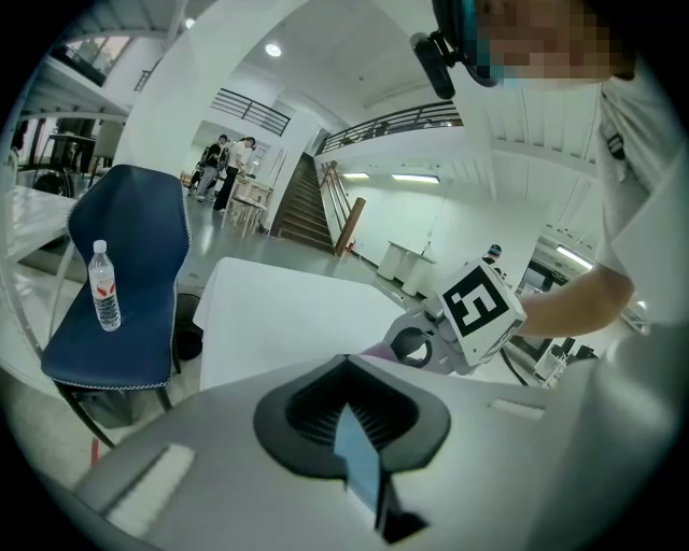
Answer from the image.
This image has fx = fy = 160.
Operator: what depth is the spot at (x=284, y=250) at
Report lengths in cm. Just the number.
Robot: 216.6
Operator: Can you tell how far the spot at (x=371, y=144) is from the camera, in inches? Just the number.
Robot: 120.9
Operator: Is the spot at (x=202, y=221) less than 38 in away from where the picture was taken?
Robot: no
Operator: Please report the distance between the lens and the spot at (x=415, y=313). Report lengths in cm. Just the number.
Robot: 21.1
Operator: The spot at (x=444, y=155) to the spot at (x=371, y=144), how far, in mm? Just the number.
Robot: 1740
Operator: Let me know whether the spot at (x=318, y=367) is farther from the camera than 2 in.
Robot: yes
